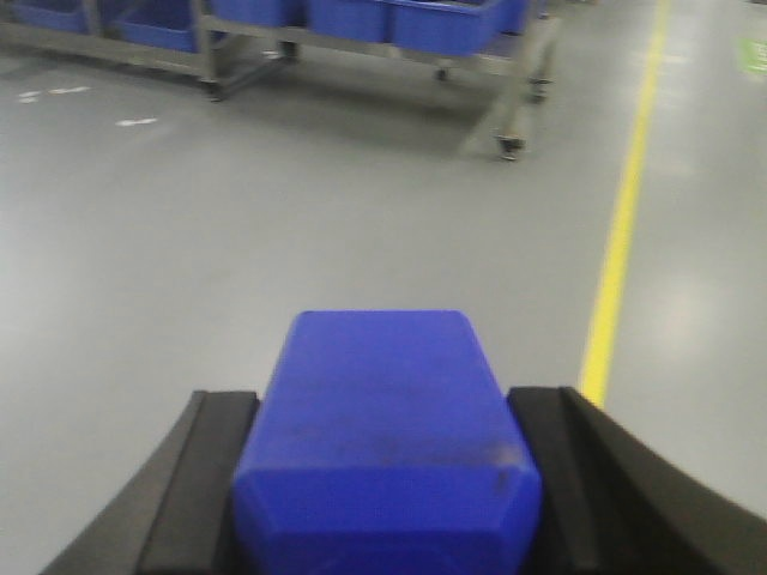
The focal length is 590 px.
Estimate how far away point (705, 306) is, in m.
1.599
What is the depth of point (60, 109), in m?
2.691
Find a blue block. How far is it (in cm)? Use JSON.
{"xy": [387, 461], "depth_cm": 8.4}
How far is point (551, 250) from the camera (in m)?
1.924
